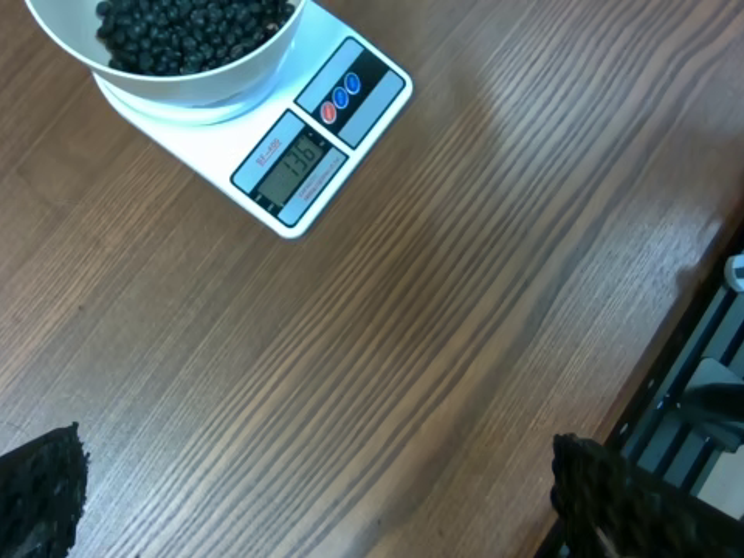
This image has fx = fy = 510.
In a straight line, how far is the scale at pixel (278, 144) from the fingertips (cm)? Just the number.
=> 28
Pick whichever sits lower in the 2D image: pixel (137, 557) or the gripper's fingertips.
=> pixel (137, 557)
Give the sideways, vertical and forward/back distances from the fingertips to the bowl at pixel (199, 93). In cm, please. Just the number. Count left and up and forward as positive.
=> [8, 4, 23]
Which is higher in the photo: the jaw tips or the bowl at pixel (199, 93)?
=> the bowl at pixel (199, 93)
